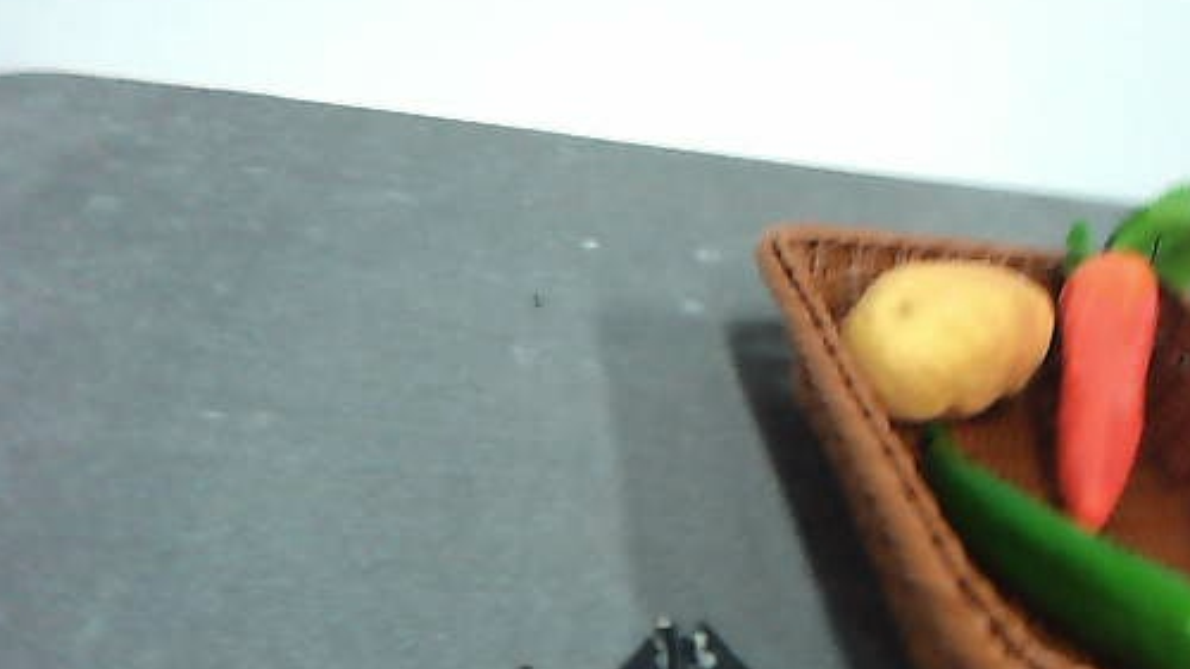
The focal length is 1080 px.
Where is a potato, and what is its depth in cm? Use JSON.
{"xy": [946, 336], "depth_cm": 40.8}
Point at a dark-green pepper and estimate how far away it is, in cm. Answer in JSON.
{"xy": [1107, 582], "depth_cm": 31.9}
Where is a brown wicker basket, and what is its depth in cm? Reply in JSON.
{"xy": [984, 653], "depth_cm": 24.8}
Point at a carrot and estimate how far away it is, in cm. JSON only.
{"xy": [1103, 379], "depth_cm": 40.9}
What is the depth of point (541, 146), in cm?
70.2
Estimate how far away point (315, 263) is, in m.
0.498
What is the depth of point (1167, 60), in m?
0.758
